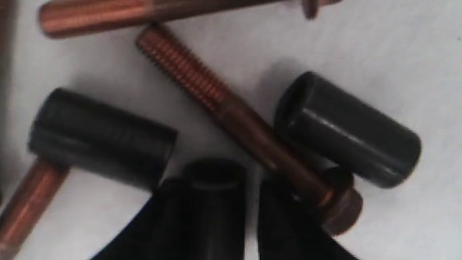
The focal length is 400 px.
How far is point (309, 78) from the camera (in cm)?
10.3
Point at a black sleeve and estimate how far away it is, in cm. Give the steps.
Pixel: (212, 253)
Endpoints: (189, 228), (244, 228)
Span in the image = 244 - 189 = 55 px
Actual span ≈ 1.5 cm
Depth = focal length · actual span / span in the image = 400 · 1.5 / 55 = 10.9 cm
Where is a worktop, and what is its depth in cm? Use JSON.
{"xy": [448, 47], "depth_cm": 10.6}
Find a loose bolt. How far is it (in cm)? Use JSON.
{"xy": [243, 121], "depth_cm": 10.4}
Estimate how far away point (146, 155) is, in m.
0.10
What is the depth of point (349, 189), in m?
0.10
